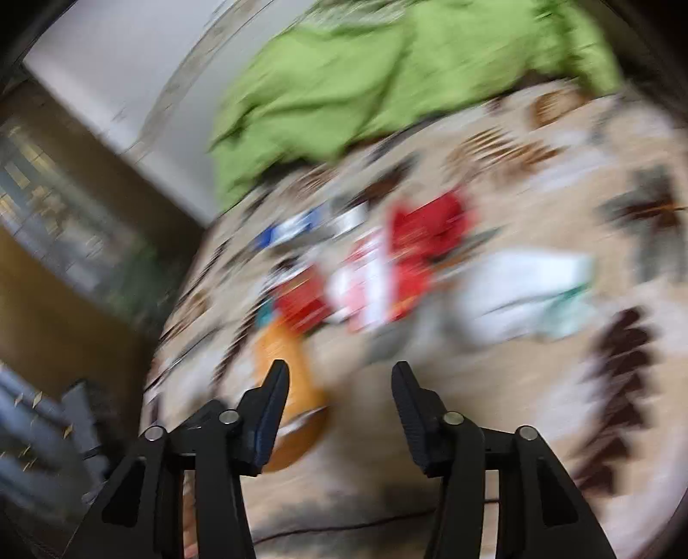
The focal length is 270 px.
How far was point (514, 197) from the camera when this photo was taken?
19.8 cm

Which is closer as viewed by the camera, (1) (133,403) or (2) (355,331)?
(2) (355,331)

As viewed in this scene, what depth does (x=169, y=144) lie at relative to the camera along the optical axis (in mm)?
819

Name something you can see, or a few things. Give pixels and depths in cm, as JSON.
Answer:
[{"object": "orange box", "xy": [288, 344], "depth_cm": 23.7}]

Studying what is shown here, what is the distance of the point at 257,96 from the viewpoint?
1.352ft

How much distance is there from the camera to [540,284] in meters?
0.149

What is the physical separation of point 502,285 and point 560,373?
0.263 feet

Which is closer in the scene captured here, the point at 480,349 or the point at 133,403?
the point at 480,349

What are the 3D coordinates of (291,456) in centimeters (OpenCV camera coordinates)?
(-4.1, 13.7, 19.5)

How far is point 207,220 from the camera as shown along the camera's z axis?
109.9 cm

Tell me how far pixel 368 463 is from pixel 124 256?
109.8cm

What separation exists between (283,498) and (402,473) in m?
0.109

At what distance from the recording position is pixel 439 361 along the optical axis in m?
0.175

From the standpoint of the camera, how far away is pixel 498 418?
0.416 ft

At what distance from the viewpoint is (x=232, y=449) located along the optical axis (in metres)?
0.066

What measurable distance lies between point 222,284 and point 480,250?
44.6 centimetres

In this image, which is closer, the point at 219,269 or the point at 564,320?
the point at 564,320

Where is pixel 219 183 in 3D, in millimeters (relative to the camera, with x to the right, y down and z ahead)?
(-363, -345, 692)
